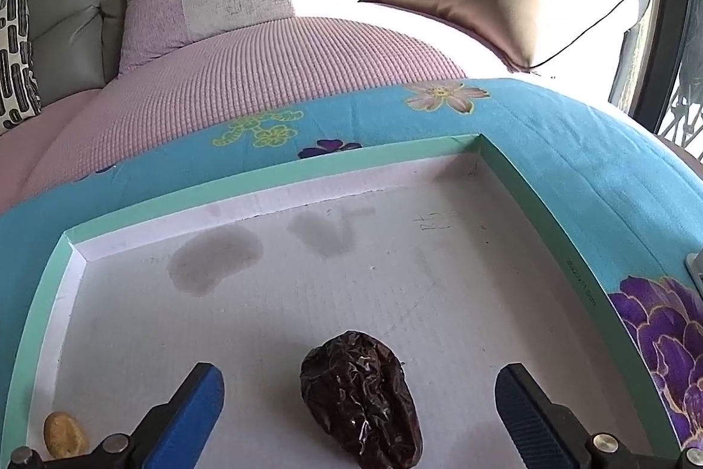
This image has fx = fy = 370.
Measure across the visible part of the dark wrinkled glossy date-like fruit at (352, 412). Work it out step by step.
Actual size: about 3.4 cm
Opposite edges: (321, 427), (407, 386)
Apparent size = sqrt((407 - 321)^2 + (427 - 386)^2) = 95 px
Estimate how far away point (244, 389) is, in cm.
15.3
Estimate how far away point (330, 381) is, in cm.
12.1
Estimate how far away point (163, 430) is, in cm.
7.4
